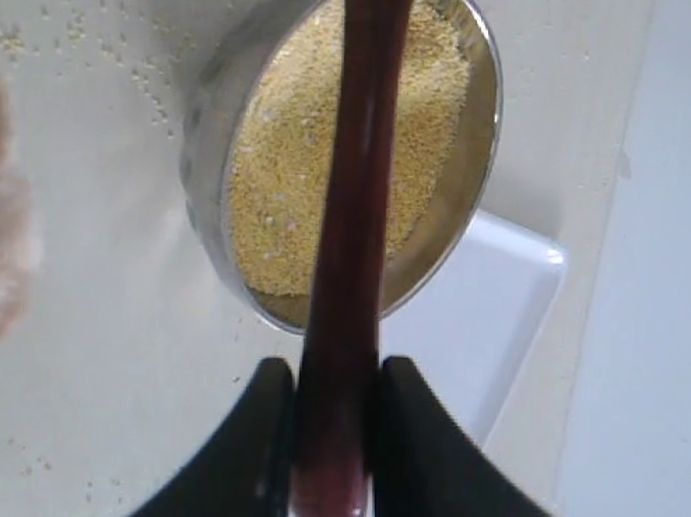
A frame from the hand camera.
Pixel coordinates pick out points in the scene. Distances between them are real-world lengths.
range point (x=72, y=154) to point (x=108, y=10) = 50 millimeters
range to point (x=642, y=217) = 529 millimeters
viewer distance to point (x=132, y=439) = 308 millimeters
